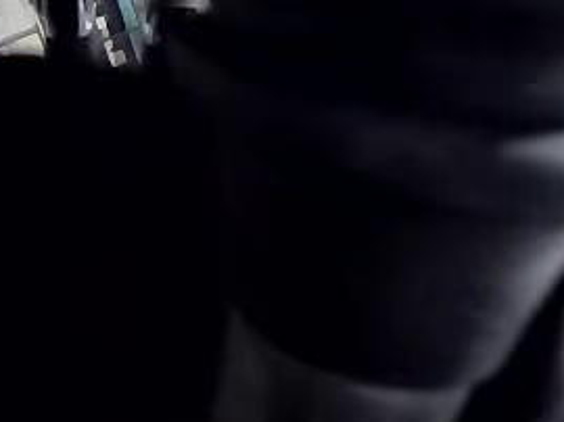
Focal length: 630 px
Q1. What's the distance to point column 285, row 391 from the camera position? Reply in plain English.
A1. The depth is 2.7in.

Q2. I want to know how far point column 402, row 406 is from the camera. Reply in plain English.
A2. Roughly 2.6in from the viewpoint.

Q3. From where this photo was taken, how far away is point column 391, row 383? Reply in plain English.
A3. 2.6in from the camera.

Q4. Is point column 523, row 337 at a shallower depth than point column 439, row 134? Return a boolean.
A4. false

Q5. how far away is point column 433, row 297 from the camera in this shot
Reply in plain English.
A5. It's 2.4in away.

